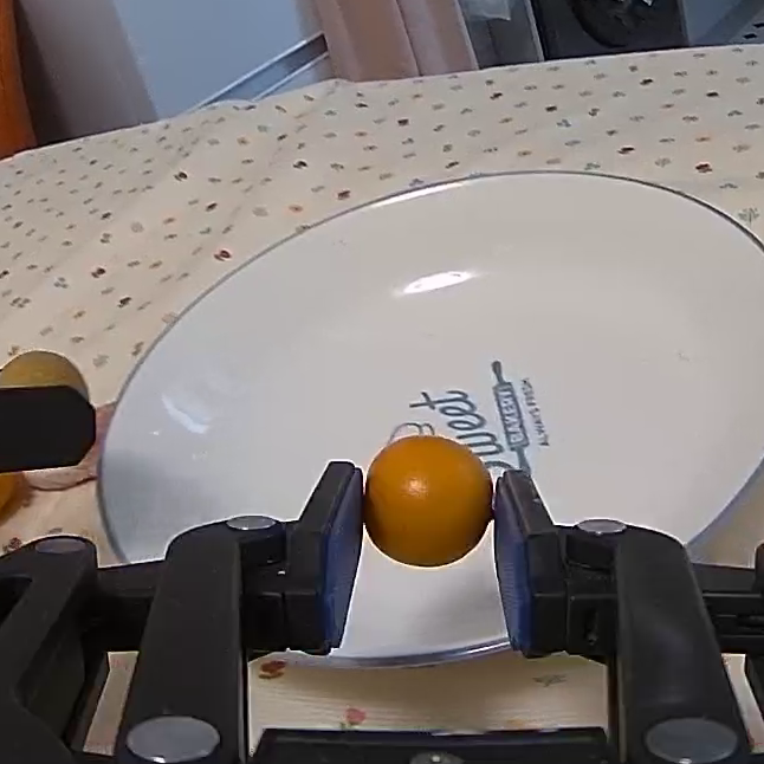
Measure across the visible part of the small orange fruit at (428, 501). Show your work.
True span ≈ 2.1 cm
Edge pixels: (425, 568), (431, 436)
Apparent span = √((431 - 425)² + (568 - 436)²) = 132 px
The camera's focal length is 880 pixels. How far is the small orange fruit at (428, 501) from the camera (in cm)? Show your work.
Depth = focal length × true span / apparent span = 880 × 2.1 / 132 = 14.0 cm
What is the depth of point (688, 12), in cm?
218.9
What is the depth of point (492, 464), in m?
0.253
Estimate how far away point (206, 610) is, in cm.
7.6
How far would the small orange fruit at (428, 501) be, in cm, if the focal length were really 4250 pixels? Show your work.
Depth = focal length × true span / apparent span = 4250 × 2.1 / 132 = 67.6 cm
